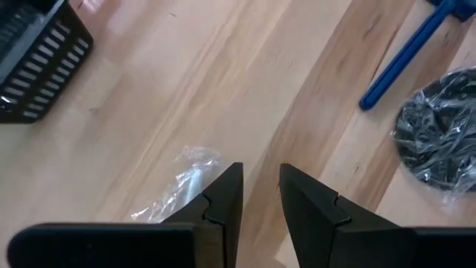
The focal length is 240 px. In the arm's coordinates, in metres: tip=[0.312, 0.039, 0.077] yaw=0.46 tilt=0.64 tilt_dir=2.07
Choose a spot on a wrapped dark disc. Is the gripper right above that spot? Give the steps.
Wrapped dark disc: at (439, 145)
Spot straight below the gripper: (257, 189)
Gap right in the image ≈ 0.118 m
Gap up in the image ≈ 0.026 m
Image right, in the arm's axes = (cos(yaw), sin(yaw)) = (cos(0.46), sin(0.46)) = (0.896, 0.444)
Image up, in the arm's axes = (-sin(yaw), cos(yaw)) = (-0.444, 0.896)
Move = gap right · image right + gap up · image up = 0.118 · (0.896, 0.444) + 0.026 · (-0.444, 0.896) = (0.094, 0.076) m
Goal = tip + move = (0.312, 0.039) + (0.094, 0.076) = (0.406, 0.115) m
Distance to move = √(0.094² + 0.076²) = 0.121 m
Lined up (within 0.02 m)? 0.121 ≥ 0.02, so no
